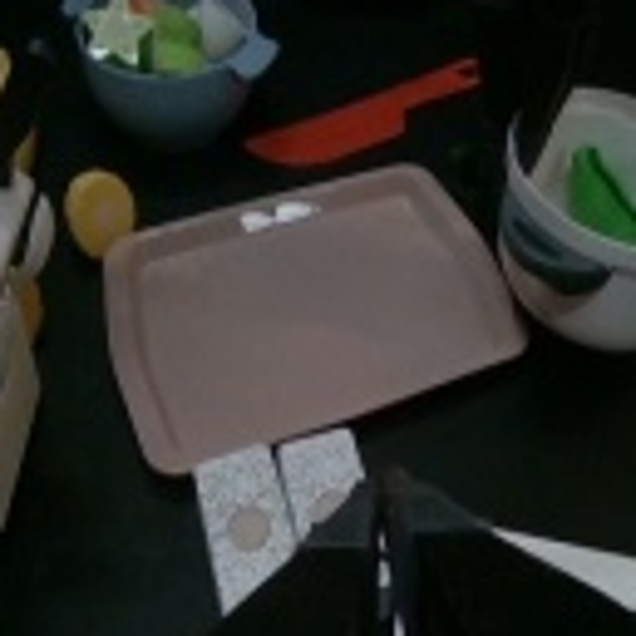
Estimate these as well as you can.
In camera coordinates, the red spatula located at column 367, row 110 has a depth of 0.577 m.
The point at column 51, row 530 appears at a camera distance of 0.351 m.
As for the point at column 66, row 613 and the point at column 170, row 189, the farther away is the point at column 170, row 189.
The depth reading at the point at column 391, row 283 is 0.456 m.
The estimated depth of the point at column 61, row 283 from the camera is 0.448 m.
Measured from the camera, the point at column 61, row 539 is 0.348 m away.
